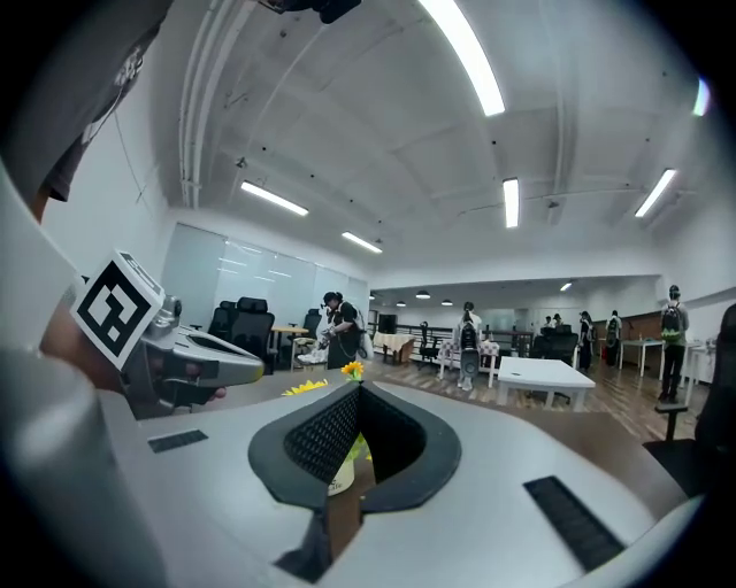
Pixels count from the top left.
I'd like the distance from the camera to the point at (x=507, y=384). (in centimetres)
81.6 centimetres
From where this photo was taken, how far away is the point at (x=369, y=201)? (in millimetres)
3935 millimetres
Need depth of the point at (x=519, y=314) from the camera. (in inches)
165.1 inches
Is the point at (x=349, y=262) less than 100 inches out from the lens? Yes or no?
no
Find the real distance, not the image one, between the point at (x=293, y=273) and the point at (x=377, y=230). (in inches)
109.3 inches
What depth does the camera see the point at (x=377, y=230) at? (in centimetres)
511.4 centimetres
